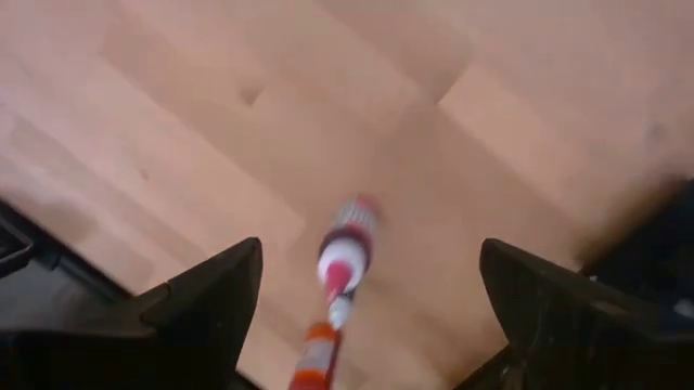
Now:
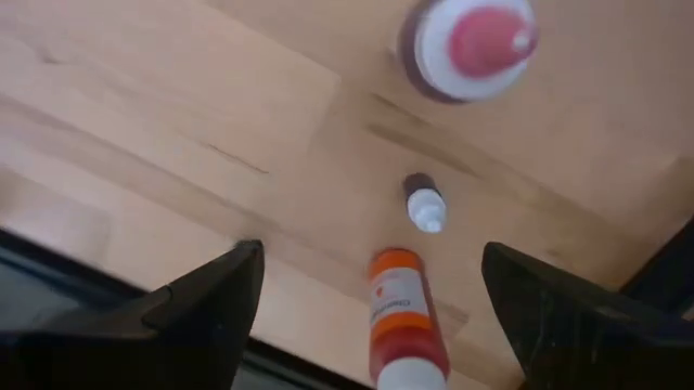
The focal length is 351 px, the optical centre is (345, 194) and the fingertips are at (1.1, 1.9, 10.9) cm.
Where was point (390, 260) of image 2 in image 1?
[319, 332]
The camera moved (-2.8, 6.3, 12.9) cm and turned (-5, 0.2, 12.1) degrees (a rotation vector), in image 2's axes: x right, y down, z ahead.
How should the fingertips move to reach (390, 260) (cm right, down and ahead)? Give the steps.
Match in image 1: (319, 332)
Lens distortion: small
Corrected for the turn = (319, 332) rotated by (5, -0.2, -12.1) degrees = (344, 300)
Shift in x = 344 - 390 = -46 px
Pixels from centre = 344 - 345 = -1 px
Depth = (focal length · move right - pixels from centre · move ahead) / shift = (351 · (-2.8) - (-1) · 12.9) / (-46) = (-982.8 - (-12.9)) / (-46) = -969.9 / (-46) = 21.1 cm
Right of the camera = (x - centre x) · depth / focal length = (390 - 345) · 21.1 / 351 = 2.7 cm
Down from the camera = (y - centre y) · depth / focal length = (260 - 194) · 21.1 / 351 = 4.0 cm
Offset = (right, down, depth) - fingertips = (2.7, 4.0, 21.1) - (1.1, 1.9, 10.9) = (1.6, 2.1, 10.2) cm
Between the fingers? no
